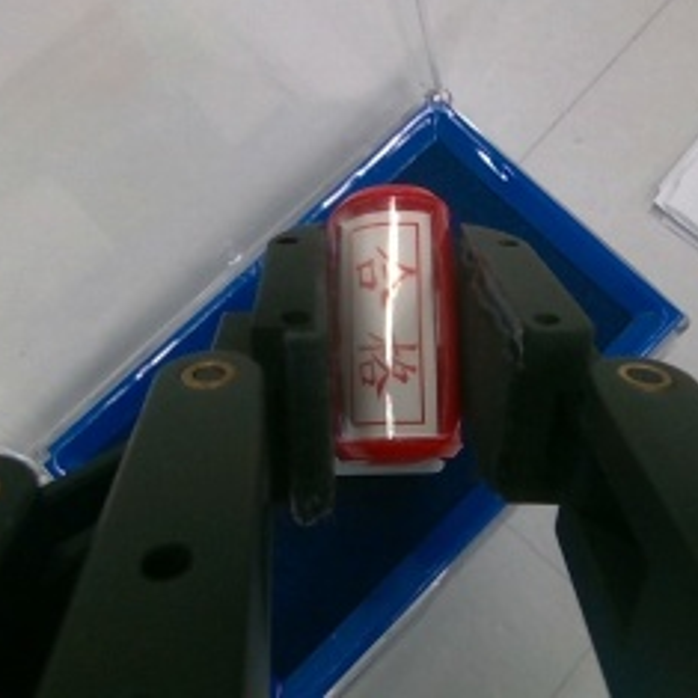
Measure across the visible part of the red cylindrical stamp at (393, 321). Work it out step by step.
Real size ≈ 4.5 cm
Endpoints: (388, 185), (399, 461)
Size in pixels = √((399 - 388)² + (461 - 185)²) = 276 px
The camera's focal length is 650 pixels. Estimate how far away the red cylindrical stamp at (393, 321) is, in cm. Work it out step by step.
Depth = focal length × real size / size in pixels = 650 × 4.5 / 276 = 10.6 cm
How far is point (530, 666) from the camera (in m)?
0.152
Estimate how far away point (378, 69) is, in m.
0.185
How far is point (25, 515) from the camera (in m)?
0.061
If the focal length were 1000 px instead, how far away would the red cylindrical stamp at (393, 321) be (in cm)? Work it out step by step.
Depth = focal length × real size / size in pixels = 1000 × 4.5 / 276 = 16.3 cm
